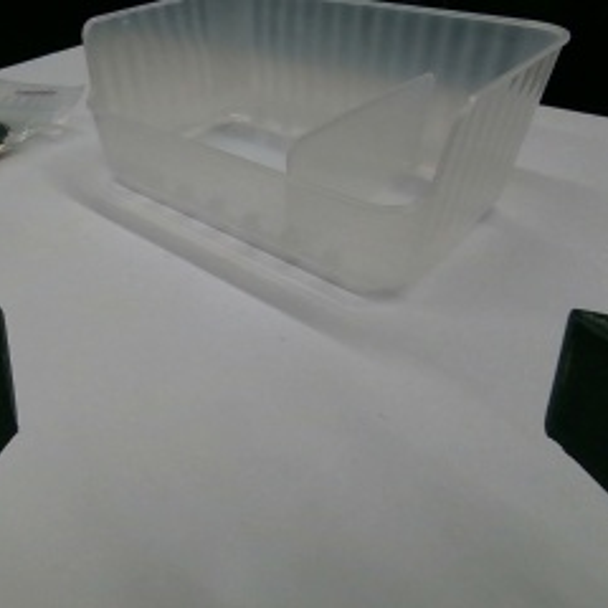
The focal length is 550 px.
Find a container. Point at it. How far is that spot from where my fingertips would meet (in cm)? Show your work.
Where the fingertips would meet: pixel (272, 346), depth ≈ 11.2 cm
Container: pixel (328, 140), depth ≈ 25.5 cm
Forward = object depth − fingertip depth = 25.5 − 11.2 = 14.3 cm
Right of the fingertips ≈ 3.7 cm
Down from the fingertips ≈ -8.5 cm
Distance = √(forward² + right² + down²) = √(14.3² + 3.7² + (-8.5)²) = 17.0 cm
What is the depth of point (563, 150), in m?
0.361
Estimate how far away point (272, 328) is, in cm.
24.2
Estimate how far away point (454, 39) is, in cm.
29.4
